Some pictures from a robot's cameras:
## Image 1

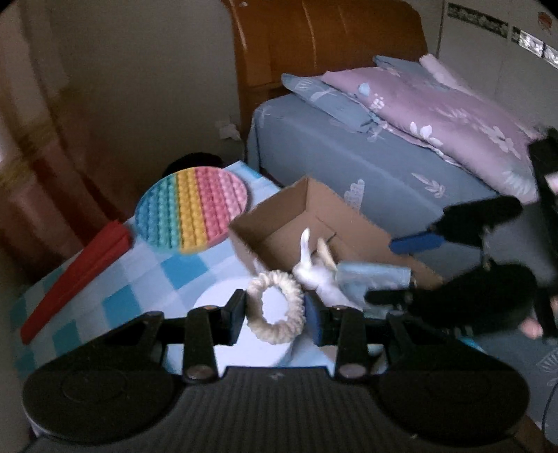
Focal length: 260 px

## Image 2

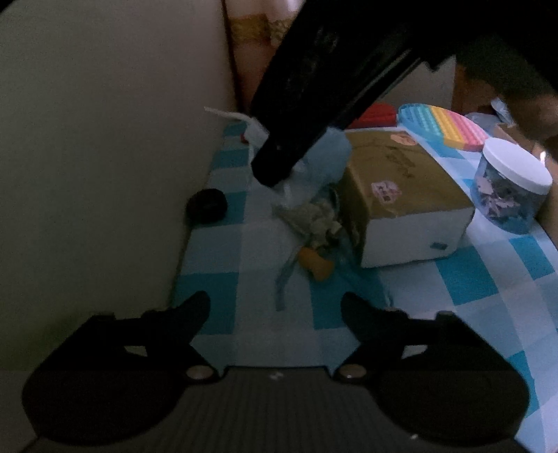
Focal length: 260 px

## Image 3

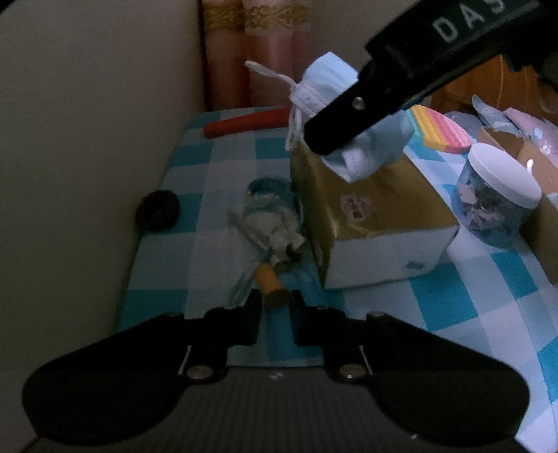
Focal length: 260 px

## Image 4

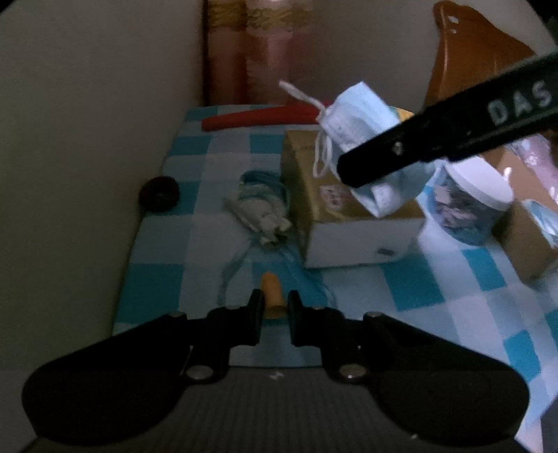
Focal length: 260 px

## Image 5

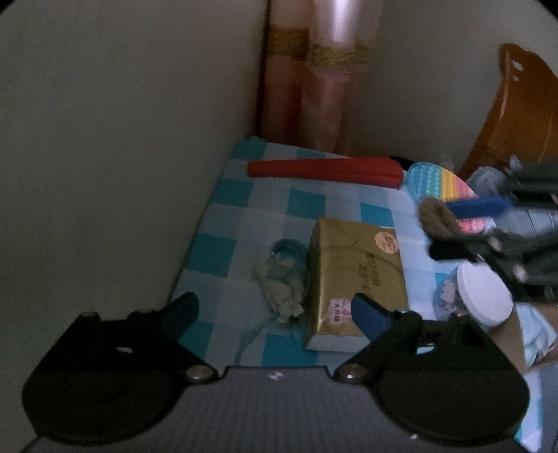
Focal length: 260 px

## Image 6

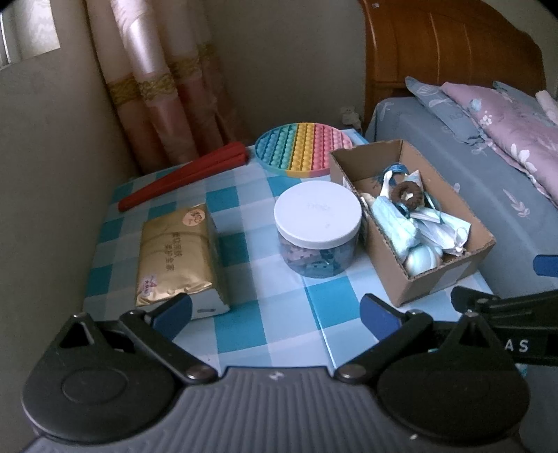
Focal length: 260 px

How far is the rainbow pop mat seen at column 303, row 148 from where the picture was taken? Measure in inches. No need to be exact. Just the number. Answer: 19
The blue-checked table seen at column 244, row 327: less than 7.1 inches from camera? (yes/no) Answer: No
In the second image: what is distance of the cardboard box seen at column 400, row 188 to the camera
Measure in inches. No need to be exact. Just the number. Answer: 7
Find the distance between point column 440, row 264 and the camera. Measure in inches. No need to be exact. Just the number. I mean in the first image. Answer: 23
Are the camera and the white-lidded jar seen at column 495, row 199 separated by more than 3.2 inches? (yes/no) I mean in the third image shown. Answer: Yes
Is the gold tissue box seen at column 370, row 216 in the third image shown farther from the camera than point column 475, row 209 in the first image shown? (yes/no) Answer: No
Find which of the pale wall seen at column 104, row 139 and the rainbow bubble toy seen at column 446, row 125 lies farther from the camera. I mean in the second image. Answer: rainbow bubble toy
